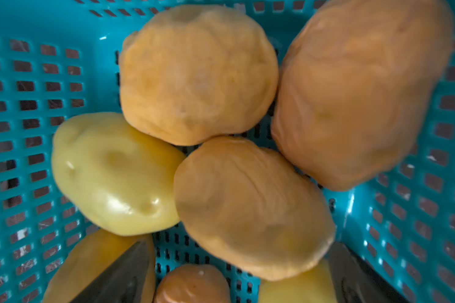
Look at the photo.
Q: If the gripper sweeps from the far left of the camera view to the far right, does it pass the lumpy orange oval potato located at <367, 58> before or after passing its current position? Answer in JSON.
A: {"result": "after"}
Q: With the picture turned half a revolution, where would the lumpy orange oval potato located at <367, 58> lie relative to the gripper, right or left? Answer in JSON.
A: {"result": "left"}
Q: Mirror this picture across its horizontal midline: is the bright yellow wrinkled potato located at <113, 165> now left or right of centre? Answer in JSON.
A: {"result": "left"}
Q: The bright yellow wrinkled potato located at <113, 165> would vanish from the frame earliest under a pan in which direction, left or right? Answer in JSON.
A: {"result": "right"}
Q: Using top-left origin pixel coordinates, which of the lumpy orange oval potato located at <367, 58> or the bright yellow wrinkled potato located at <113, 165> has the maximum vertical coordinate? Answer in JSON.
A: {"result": "the bright yellow wrinkled potato"}
